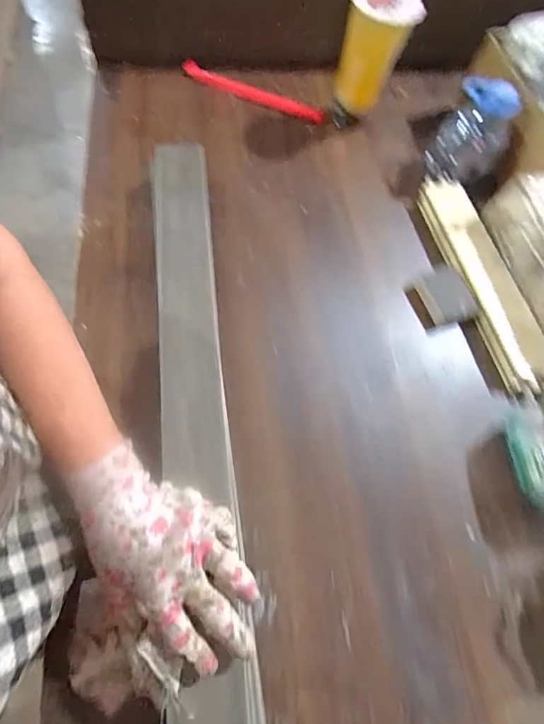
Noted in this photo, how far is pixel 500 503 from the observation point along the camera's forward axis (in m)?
0.48

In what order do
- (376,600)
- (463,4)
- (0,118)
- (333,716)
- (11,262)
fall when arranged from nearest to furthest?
1. (11,262)
2. (333,716)
3. (376,600)
4. (463,4)
5. (0,118)

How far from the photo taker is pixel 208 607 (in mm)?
317

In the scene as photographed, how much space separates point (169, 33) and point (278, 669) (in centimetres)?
94.7

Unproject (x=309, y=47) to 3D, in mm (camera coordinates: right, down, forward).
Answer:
(67, -586, 703)

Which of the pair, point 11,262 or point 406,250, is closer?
point 11,262

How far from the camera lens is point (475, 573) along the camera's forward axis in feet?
1.50

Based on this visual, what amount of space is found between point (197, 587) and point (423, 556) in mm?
259

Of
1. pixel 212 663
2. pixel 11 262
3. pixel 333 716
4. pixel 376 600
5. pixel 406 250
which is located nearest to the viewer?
pixel 11 262

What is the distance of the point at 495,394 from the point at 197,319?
0.36m

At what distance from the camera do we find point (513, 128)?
23.42 inches

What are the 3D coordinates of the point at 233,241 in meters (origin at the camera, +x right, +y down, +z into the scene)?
(-0.056, -0.169, 0.549)

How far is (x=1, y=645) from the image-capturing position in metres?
0.26

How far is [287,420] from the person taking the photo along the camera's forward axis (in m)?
0.50

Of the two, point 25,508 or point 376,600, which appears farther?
point 376,600

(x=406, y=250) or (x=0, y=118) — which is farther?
(x=0, y=118)

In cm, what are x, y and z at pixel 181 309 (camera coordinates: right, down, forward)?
(-10.1, -6.1, 44.1)

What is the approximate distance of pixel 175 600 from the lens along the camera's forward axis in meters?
0.31

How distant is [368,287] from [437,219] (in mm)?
143

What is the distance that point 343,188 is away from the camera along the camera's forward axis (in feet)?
1.98

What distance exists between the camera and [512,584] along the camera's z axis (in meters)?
0.45

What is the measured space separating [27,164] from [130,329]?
60.25 inches

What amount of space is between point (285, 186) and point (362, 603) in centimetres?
51.4
